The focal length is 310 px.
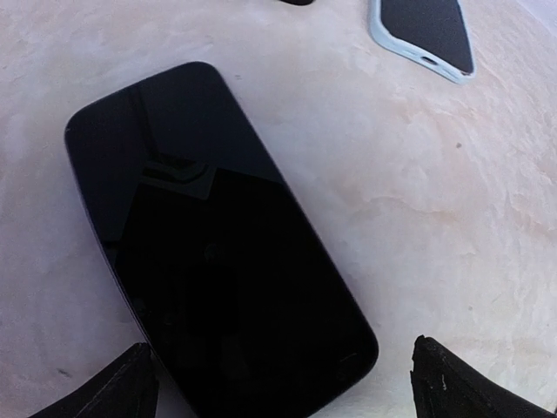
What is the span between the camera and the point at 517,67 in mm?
195

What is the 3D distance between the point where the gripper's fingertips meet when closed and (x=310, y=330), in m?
0.01

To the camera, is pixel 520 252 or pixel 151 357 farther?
pixel 520 252

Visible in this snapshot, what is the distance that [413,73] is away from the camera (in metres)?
0.15

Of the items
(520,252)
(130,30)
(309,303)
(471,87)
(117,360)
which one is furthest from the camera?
(471,87)

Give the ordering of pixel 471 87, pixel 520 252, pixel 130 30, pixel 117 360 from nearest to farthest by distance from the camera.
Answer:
pixel 117 360 < pixel 130 30 < pixel 520 252 < pixel 471 87

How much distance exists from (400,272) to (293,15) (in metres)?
0.14

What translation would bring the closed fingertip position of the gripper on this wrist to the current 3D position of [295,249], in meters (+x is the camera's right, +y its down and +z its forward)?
(0.004, -0.037, 0.012)

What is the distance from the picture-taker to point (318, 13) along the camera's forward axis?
0.15 m

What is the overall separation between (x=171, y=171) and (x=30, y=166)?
0.07 meters

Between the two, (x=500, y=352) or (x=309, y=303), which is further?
(x=500, y=352)

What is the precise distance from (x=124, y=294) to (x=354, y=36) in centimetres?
16.9

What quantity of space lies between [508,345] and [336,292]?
0.410ft

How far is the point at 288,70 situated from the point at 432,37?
0.323ft

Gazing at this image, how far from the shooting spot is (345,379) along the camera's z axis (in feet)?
0.32

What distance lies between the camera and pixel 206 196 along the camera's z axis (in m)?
0.10

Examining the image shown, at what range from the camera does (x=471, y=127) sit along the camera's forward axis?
0.16 metres

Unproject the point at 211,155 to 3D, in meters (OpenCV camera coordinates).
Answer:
(-0.025, -0.020, 0.109)

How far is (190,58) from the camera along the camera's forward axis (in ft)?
0.41

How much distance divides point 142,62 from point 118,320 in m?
0.11

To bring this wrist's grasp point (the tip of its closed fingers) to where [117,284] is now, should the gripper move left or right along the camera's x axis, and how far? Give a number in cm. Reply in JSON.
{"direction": "left", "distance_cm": 6.1}

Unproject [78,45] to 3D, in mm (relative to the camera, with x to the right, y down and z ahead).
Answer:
(-101, -83, 116)

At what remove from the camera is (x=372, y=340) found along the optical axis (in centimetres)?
10.4

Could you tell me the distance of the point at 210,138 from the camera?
0.11 metres

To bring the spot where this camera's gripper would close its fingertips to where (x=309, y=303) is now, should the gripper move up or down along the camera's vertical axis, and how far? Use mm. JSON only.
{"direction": "up", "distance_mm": 18}

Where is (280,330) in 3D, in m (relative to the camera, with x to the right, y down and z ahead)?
(0.000, 0.041, 0.098)

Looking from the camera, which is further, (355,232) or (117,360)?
(355,232)
